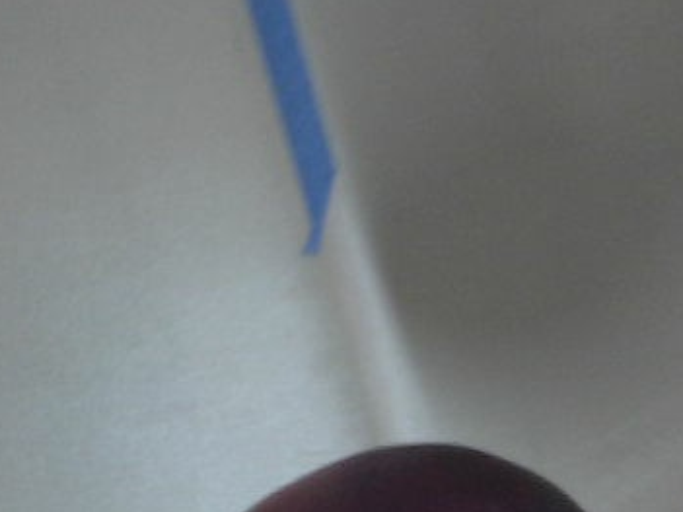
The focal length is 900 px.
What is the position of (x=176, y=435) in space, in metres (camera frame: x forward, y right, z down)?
(0.235, -0.044, 0.047)

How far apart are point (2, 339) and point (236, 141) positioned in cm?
8.2

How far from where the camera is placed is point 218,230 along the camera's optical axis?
222 mm

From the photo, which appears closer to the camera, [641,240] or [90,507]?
[641,240]

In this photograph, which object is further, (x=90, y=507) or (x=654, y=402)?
(x=90, y=507)

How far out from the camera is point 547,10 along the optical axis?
0.668 ft

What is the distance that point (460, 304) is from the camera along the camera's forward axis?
8.65 inches

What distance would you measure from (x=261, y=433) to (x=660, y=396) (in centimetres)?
10.1

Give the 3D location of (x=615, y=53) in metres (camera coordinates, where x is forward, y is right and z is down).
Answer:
(0.204, 0.061, -0.045)

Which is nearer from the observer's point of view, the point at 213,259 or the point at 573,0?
the point at 573,0

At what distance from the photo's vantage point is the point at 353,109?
213mm

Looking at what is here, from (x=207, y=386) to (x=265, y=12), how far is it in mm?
94

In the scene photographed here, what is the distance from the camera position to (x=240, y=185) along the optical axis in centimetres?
21.9

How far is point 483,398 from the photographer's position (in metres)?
0.224

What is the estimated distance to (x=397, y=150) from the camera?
21.4cm

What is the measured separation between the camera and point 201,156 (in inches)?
8.62

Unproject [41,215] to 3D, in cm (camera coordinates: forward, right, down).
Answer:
(22.6, -7.5, -1.0)

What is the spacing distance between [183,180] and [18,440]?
0.086m

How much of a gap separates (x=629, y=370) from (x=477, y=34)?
8.8cm

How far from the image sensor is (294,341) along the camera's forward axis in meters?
0.226

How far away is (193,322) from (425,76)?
8.3cm
